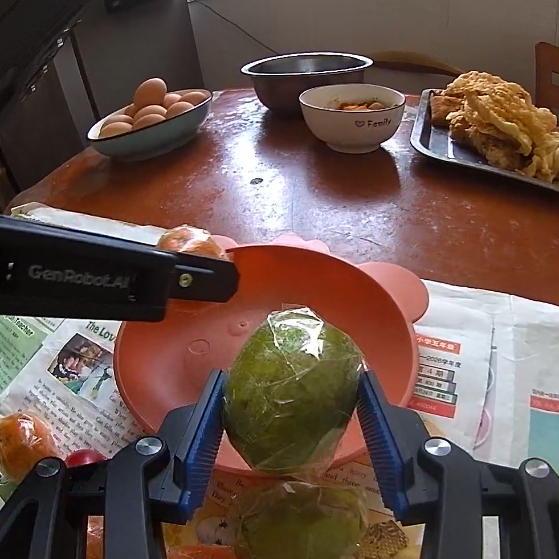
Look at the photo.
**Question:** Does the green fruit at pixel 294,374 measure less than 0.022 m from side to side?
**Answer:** no

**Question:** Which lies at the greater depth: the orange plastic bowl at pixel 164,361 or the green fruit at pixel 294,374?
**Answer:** the orange plastic bowl

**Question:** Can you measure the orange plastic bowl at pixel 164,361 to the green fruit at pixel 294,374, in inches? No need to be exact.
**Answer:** 5 in

